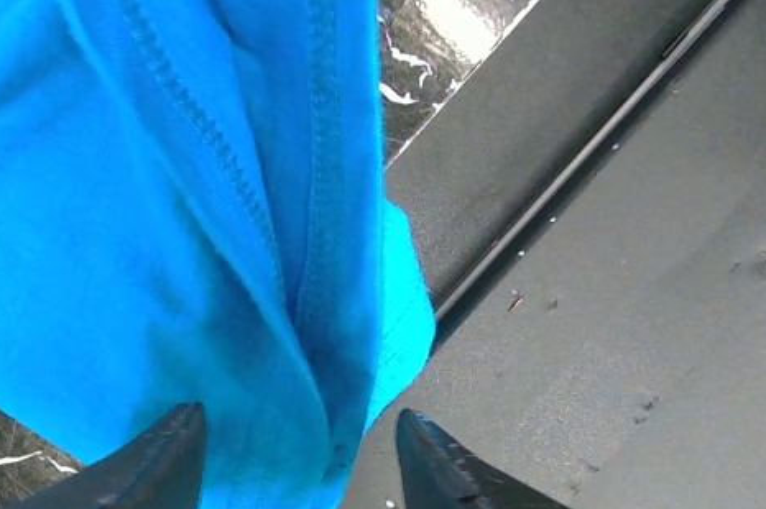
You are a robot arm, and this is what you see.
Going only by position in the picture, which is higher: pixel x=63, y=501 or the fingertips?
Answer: the fingertips
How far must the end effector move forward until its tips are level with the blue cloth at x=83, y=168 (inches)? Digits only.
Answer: 1.9
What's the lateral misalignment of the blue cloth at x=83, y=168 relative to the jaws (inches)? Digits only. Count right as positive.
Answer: -2.1
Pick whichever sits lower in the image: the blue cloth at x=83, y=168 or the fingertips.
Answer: the fingertips
